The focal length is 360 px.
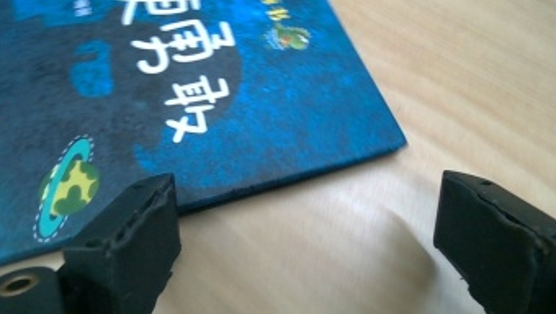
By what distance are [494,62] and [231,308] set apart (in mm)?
135

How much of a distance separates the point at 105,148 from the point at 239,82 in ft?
0.142

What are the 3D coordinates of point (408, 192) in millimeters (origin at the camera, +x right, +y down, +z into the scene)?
(42, 11, 115)

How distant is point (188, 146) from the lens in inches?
3.87

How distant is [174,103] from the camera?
104 millimetres

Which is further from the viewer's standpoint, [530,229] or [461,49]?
[461,49]

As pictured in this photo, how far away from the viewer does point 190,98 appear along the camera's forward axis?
0.347ft

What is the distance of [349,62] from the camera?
0.428ft

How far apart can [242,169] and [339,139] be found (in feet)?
0.112

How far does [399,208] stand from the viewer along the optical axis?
0.112 meters

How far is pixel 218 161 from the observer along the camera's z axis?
97mm

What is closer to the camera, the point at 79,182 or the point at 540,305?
the point at 540,305

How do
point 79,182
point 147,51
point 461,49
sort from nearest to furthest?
point 79,182 < point 147,51 < point 461,49

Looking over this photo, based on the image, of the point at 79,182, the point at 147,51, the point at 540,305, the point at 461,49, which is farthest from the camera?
the point at 461,49

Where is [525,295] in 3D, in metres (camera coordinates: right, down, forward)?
(0.043, 0.024, 0.061)

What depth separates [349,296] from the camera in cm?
9.9

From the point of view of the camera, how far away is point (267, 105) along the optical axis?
0.349 feet

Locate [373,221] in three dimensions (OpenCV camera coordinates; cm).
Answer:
(3.0, 2.0, 11.0)

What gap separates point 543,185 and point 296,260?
0.289ft

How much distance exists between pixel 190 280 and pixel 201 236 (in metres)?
0.013

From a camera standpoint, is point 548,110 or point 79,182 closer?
point 79,182

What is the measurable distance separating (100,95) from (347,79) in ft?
0.252

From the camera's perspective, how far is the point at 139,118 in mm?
101
